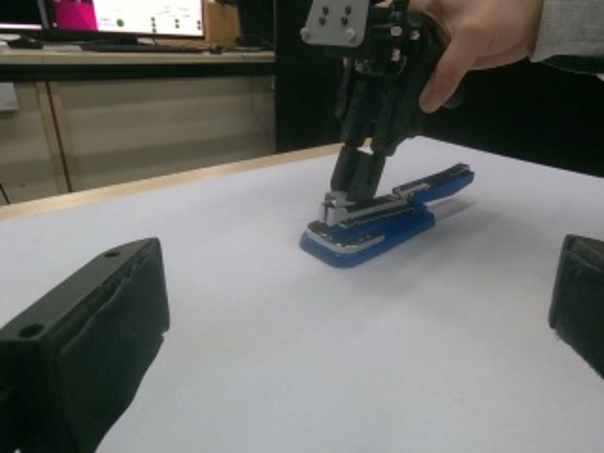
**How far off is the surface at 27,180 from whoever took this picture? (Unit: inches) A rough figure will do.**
Looks like 50 inches.

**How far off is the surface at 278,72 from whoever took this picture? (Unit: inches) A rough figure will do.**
Looks like 56 inches.

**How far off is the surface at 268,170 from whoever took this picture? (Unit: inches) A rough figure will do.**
Looks like 20 inches.

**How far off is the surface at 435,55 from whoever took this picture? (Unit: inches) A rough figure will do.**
Looks like 11 inches.

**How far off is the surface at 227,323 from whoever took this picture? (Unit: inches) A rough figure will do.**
Looks like 10 inches.

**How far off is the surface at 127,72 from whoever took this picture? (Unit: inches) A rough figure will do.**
Looks like 50 inches.

